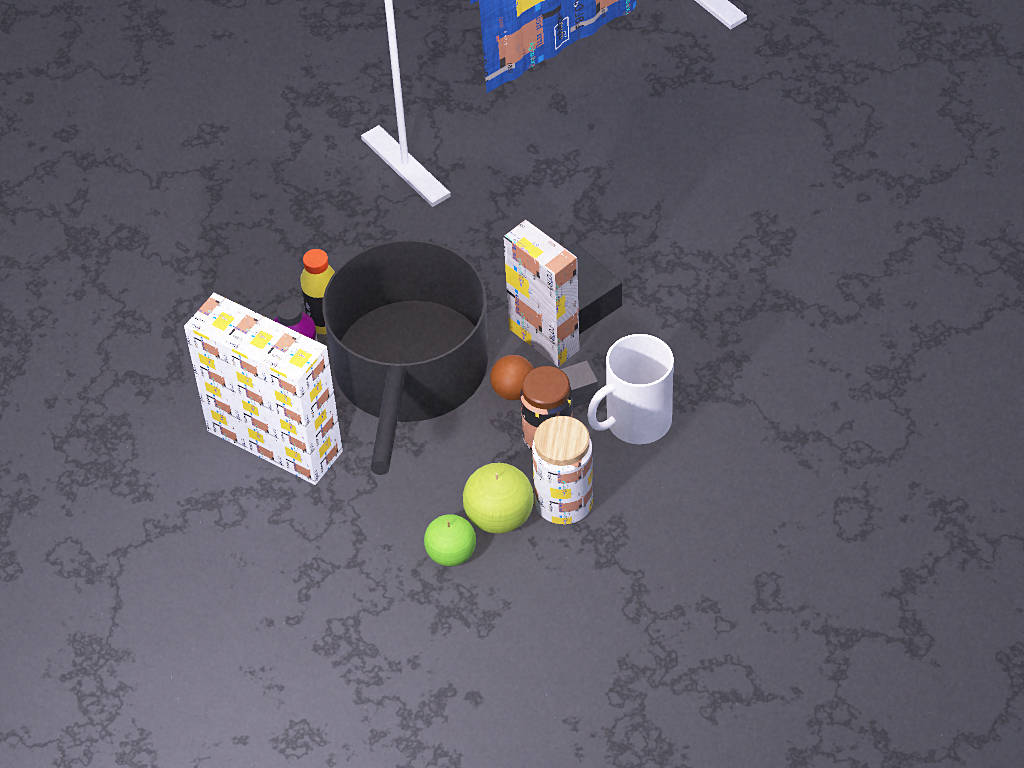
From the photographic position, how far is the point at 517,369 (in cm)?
299.5

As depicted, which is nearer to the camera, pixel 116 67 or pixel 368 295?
pixel 368 295

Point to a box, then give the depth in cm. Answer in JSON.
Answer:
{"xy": [542, 292], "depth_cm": 297.5}

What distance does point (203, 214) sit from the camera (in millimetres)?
3244

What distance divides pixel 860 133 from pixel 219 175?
85.9 cm

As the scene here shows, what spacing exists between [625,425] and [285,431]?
409 mm

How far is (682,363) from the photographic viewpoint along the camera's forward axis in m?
3.060

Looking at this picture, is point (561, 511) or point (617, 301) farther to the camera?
point (617, 301)

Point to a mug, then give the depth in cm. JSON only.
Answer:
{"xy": [636, 390], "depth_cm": 290.2}

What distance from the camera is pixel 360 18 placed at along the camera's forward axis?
136.29 inches

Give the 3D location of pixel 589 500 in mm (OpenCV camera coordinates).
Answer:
(92, 138, 2903)

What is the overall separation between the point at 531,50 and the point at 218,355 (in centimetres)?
68.5

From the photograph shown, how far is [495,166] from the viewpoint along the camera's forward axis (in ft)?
10.753

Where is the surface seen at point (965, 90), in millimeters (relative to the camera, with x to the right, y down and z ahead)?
(615, -398, 3332)

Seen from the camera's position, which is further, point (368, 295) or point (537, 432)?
point (368, 295)

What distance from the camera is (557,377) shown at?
114.93 inches

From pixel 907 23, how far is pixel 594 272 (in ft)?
2.155

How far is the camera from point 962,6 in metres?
3.432

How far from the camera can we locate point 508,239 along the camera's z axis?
296.0 centimetres
